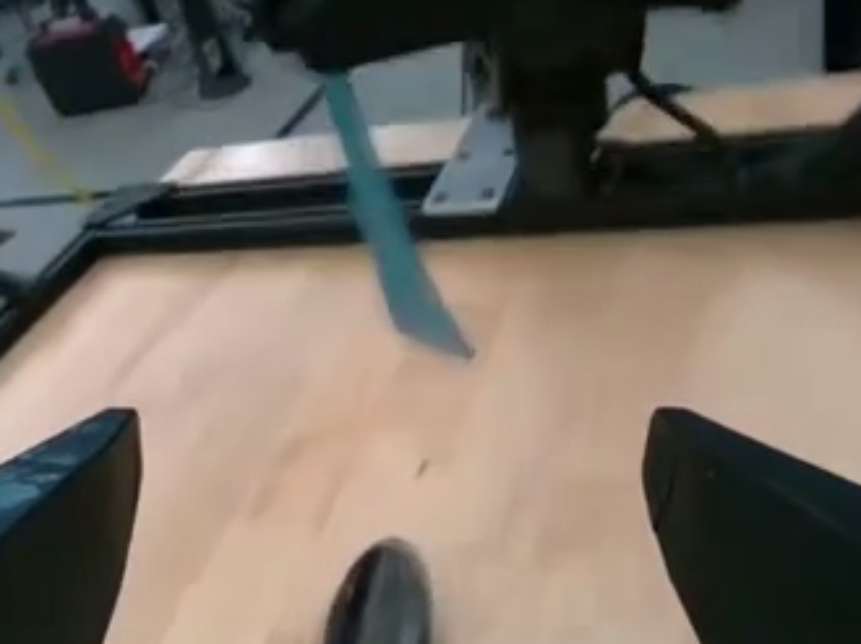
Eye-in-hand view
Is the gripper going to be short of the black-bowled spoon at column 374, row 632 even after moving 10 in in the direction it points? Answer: No
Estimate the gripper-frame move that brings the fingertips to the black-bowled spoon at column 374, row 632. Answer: 0.4 in right, then 5.9 in down, then 5.6 in forward
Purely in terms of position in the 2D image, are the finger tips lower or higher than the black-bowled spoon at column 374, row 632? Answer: Higher
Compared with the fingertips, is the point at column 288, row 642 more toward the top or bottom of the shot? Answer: Bottom
